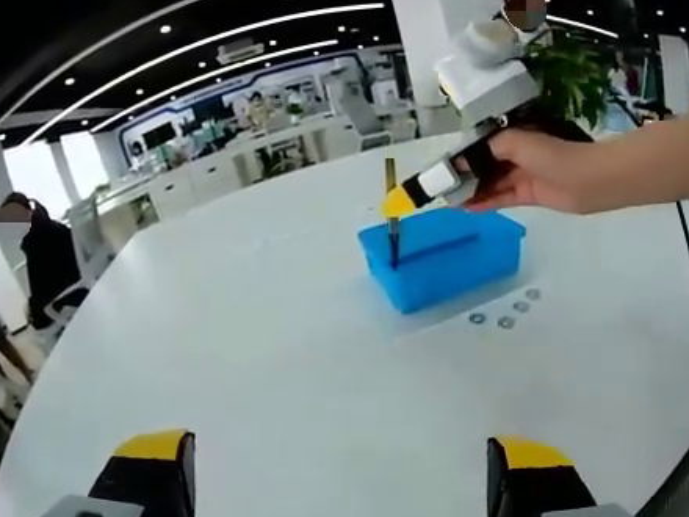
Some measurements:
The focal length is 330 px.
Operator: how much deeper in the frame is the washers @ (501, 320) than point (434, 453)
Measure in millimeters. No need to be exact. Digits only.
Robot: 97
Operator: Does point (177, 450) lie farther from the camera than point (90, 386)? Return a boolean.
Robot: false
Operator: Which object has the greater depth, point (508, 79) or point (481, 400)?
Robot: point (481, 400)
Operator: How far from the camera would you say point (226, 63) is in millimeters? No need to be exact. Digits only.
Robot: 4388
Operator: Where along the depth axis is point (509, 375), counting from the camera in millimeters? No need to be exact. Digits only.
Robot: 237
